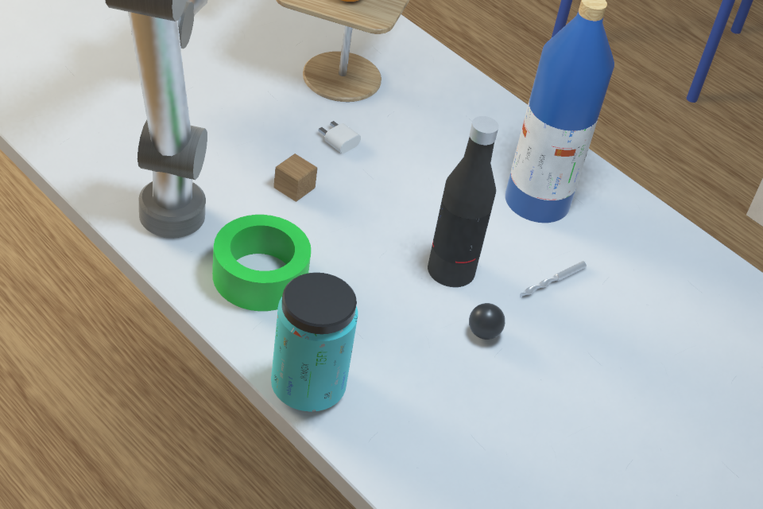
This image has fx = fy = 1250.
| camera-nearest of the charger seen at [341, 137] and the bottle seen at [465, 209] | The bottle |
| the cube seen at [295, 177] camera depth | 1.6 metres |
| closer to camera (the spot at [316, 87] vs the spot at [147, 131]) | The spot at [147, 131] |
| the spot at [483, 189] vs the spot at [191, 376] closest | The spot at [483, 189] |
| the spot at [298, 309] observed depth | 1.3 metres |
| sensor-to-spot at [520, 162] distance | 1.6 metres |
